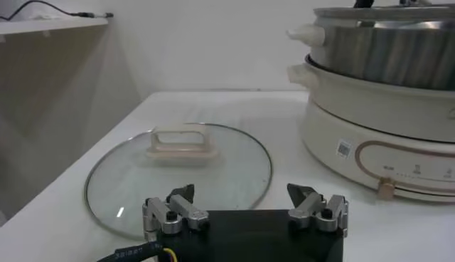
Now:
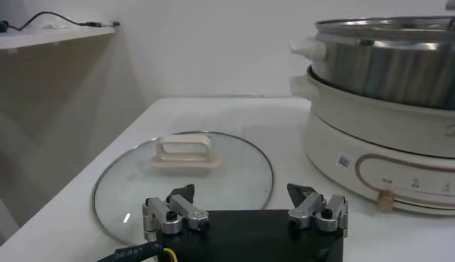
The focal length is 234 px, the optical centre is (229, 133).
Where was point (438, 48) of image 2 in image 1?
[441, 27]
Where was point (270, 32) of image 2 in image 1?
[267, 23]
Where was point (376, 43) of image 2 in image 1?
[377, 24]
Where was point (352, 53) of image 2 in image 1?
[353, 35]
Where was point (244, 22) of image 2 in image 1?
[241, 13]
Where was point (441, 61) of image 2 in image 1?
[444, 40]
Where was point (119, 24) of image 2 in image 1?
[112, 15]
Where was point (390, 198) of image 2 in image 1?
[391, 186]
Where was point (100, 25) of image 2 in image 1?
[93, 15]
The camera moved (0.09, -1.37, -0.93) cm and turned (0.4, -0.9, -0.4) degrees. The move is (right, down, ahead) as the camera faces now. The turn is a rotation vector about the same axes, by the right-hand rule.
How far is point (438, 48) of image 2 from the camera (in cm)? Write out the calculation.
In image 1: (441, 27)
Lens distortion: small
Corrected for the turn = (441, 27) rotated by (-0.4, 0.9, 0.4) degrees = (448, 29)
Shift in y = 29 - 48 = -19 px
Pixels from centre = 29 - 133 = -104 px
Depth = (focal length * move down - pixels from centre * move ahead) / shift = (234 * (-1.37) - (-104) * (-0.93)) / (-19) = (-320.58 - 96.72) / (-19) = -417.3 / (-19) = 22.0 cm
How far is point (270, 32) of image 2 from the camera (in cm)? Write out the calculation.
In image 1: (267, 23)
Lens distortion: small
Corrected for the turn = (267, 23) rotated by (-0.4, 0.9, 0.4) degrees = (271, 25)
Shift in y = 25 - 32 = -7 px, too small to triangulate
Estimated depth ≈ 62.9 cm
